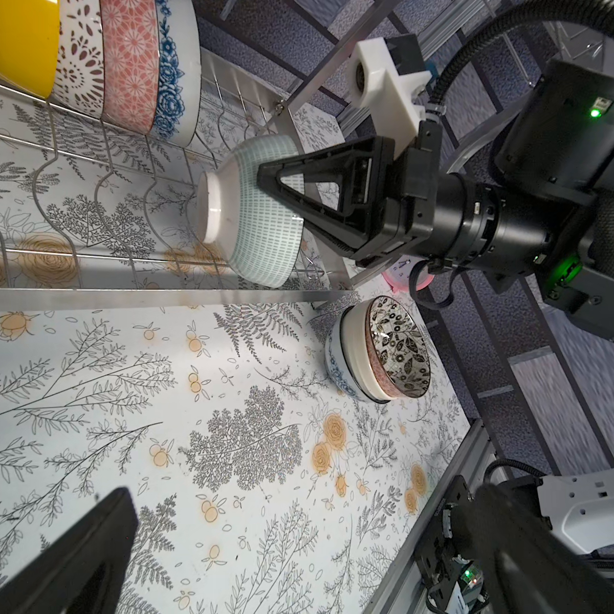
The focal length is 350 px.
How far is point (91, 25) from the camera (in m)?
0.22
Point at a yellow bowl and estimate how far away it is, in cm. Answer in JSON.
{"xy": [6, 33], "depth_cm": 20.9}
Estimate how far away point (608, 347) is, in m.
0.61
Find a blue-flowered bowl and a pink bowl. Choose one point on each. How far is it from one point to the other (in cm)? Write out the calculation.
Blue-flowered bowl: pixel (341, 374), depth ≈ 39.5 cm
Pink bowl: pixel (126, 80), depth ≈ 25.5 cm
Difference across the image ≈ 29.0 cm
Depth difference = 39.5 - 25.5 = 14.0 cm
Distance = sqrt(difference across the image^2 + depth difference^2) = sqrt(29.0^2 + 14.0^2) = 32.2 cm
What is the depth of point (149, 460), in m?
0.26
